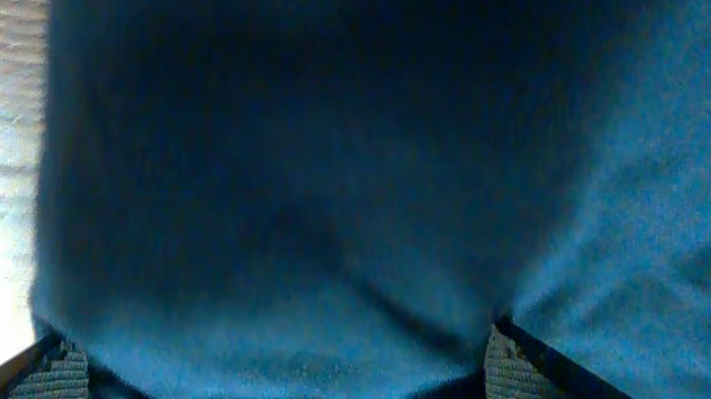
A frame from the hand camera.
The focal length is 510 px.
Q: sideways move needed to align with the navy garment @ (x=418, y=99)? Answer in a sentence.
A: In the left-right direction, the navy garment is displaced from the claw by 0.024 m to the right.
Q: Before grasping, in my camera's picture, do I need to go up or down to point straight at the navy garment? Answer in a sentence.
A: From the wrist cam's viewpoint, getting the tool on the navy garment means going up.
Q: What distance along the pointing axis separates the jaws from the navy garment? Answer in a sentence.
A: The fingertips would draw level with the navy garment after a forward move of 0.017 m.
